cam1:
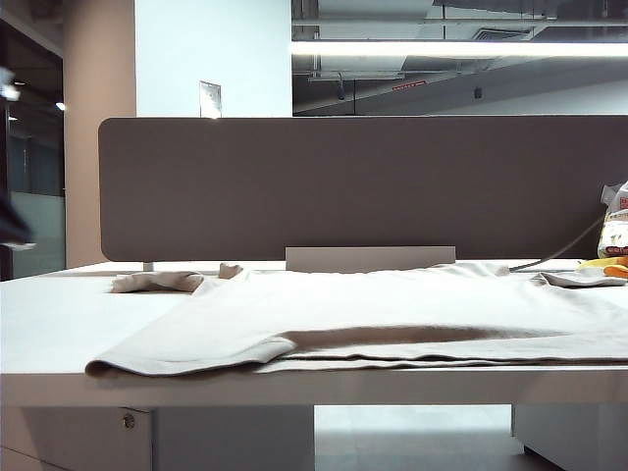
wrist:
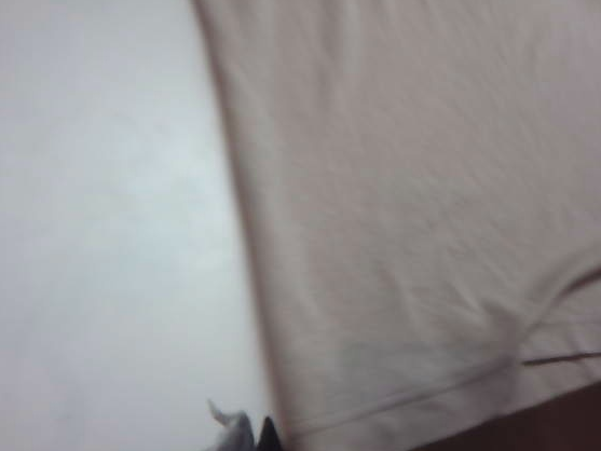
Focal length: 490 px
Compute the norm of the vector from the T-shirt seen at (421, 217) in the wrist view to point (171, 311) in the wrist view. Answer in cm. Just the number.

15.7

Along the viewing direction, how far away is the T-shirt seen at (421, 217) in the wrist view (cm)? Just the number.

29.1

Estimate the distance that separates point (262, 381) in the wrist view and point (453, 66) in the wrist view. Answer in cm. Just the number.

28.4

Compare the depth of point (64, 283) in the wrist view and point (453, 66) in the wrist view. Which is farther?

point (453, 66) in the wrist view

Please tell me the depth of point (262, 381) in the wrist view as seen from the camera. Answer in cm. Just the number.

20.9

